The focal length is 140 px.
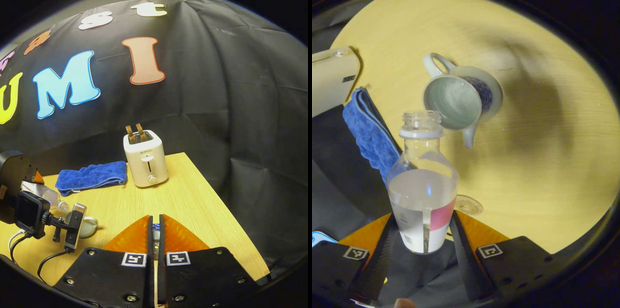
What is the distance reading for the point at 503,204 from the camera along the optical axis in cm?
30.8

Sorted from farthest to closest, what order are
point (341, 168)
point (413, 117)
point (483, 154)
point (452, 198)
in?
point (341, 168) → point (483, 154) → point (452, 198) → point (413, 117)

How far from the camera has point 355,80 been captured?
22.5 cm

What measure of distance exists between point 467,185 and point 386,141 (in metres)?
0.243

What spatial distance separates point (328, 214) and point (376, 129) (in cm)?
36.0

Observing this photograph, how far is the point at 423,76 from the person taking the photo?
0.194 metres

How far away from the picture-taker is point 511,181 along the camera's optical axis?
0.862 feet

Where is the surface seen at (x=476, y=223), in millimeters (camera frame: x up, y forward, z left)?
(-74, 116, -15)

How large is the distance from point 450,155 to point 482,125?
10.1 centimetres

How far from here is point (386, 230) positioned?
0.086 metres

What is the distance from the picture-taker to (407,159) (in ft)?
0.297

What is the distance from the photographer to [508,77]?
0.157 metres

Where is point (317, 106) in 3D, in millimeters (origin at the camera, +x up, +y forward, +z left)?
(153, 171, 361)

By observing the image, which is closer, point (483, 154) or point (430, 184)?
point (430, 184)

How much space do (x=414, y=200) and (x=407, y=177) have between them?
0.77 inches

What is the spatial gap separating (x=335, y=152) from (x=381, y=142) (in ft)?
0.607

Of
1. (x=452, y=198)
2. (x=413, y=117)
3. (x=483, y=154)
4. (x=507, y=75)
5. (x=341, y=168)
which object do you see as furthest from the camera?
(x=341, y=168)

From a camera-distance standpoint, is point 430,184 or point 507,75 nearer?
point 430,184

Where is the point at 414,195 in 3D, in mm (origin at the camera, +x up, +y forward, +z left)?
(-33, 86, 35)

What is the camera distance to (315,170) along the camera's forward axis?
213 mm

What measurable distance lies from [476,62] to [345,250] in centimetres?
26.3

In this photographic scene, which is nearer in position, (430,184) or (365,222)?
(430,184)

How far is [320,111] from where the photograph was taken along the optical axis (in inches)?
8.29
